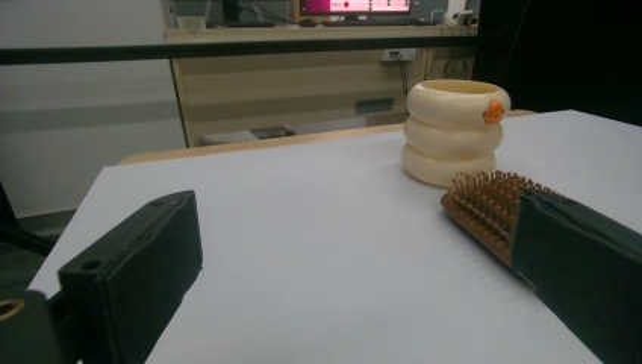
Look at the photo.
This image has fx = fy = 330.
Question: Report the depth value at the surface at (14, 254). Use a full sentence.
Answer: Relative to the camera, the surface at (14, 254) sits at a depth of 1231 millimeters.

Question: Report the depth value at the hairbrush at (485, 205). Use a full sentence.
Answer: Relative to the camera, the hairbrush at (485, 205) sits at a depth of 271 millimeters.

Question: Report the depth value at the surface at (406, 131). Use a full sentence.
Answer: Relative to the camera, the surface at (406, 131) sits at a depth of 360 millimeters.

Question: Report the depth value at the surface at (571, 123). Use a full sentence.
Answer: Relative to the camera, the surface at (571, 123) sits at a depth of 557 millimeters.

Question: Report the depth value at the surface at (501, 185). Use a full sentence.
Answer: Relative to the camera, the surface at (501, 185) sits at a depth of 290 millimeters.

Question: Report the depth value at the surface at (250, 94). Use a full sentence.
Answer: Relative to the camera, the surface at (250, 94) sits at a depth of 1438 millimeters.

